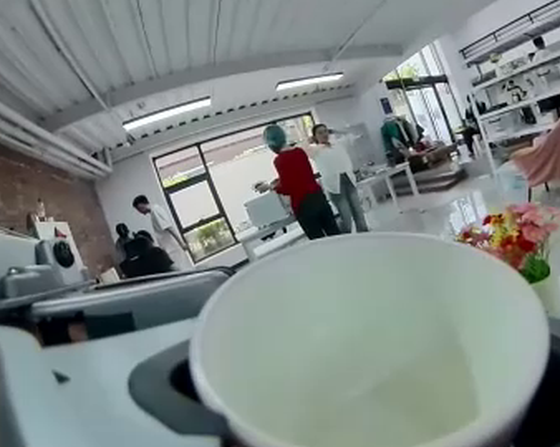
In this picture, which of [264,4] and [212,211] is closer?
[264,4]

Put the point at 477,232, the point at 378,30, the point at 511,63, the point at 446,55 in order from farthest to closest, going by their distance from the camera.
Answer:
the point at 446,55, the point at 378,30, the point at 511,63, the point at 477,232

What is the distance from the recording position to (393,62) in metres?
3.807

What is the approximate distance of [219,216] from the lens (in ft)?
16.931

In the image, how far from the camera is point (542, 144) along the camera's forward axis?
1.126m

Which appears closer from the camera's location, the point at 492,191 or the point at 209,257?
the point at 492,191

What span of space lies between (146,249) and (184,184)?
2702 millimetres

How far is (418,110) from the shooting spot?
456.9 centimetres

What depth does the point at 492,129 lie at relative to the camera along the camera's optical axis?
2.329 m

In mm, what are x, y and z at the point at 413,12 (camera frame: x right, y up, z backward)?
(1652, 3021, -2458)

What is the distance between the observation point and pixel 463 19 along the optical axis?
2307 mm

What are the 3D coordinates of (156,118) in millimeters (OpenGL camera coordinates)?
(-1633, 1260, -3118)

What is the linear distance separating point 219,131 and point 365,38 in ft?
10.422

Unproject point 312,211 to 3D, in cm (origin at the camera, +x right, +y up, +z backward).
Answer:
(23.9, 9.2, -191.7)

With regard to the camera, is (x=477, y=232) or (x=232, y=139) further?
(x=232, y=139)

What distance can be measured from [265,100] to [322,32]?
217.9 centimetres

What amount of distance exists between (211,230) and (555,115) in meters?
5.947

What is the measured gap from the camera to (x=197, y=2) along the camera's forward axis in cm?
183.5

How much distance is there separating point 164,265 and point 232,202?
2791 millimetres

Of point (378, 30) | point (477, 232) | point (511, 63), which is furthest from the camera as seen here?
point (378, 30)

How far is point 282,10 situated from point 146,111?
2.470 meters

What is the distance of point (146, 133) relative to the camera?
441.8cm

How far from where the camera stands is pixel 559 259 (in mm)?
896
